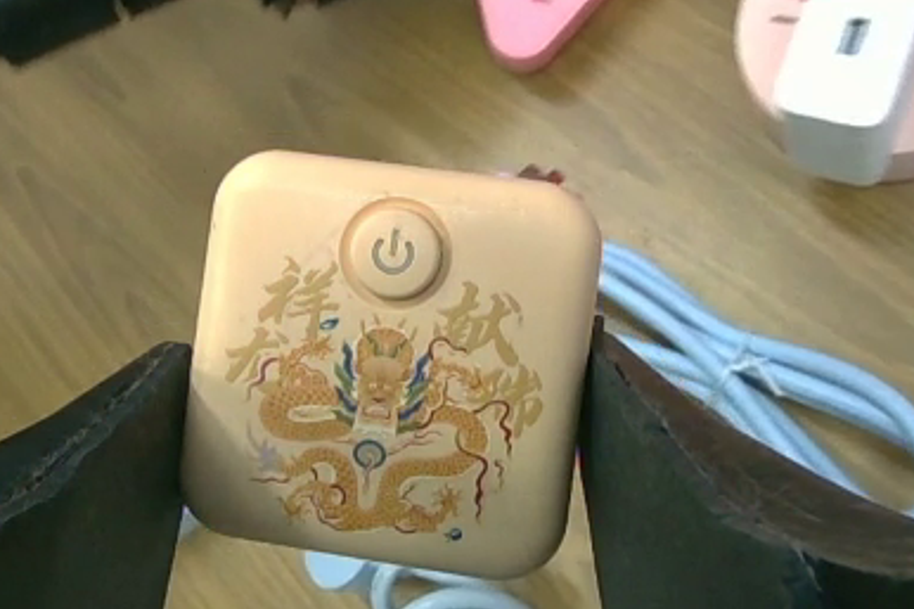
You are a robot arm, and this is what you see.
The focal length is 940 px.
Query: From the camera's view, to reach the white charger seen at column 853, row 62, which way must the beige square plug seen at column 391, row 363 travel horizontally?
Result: right
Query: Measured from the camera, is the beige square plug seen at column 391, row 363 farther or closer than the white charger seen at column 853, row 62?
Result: closer
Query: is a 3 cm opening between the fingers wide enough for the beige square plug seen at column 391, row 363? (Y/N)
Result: N
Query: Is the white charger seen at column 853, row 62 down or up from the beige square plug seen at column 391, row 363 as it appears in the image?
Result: up
